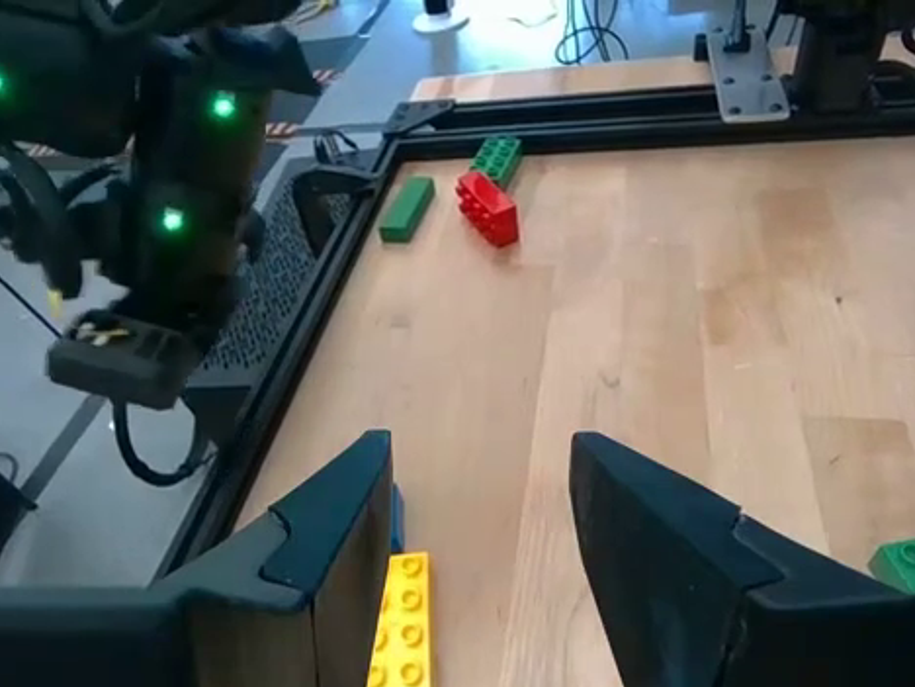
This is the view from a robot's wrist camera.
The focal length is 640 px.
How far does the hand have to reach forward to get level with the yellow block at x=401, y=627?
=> 126 mm
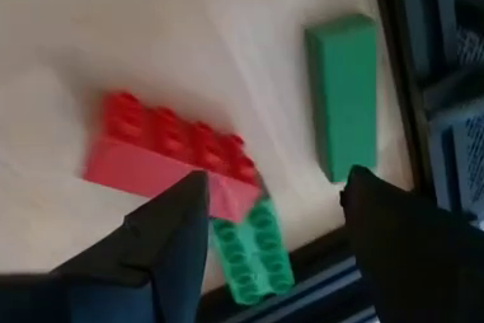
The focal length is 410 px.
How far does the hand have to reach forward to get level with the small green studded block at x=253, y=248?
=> 60 mm
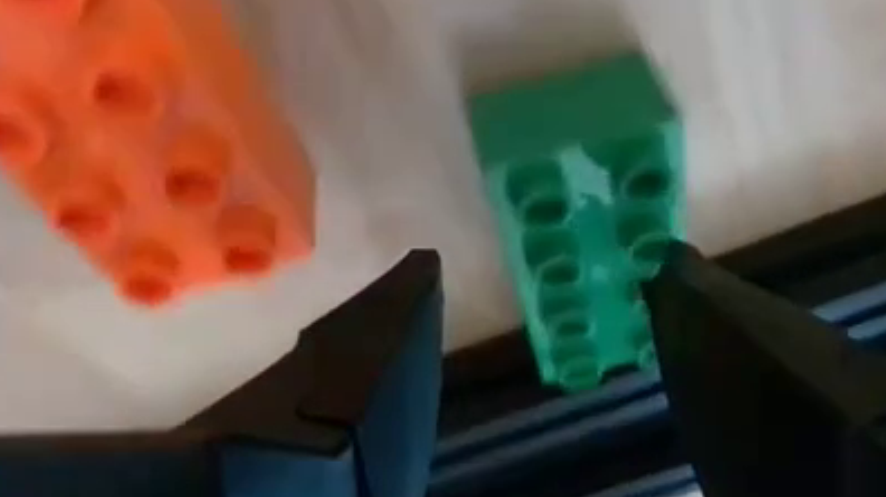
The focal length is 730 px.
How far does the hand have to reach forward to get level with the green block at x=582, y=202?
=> 7 mm
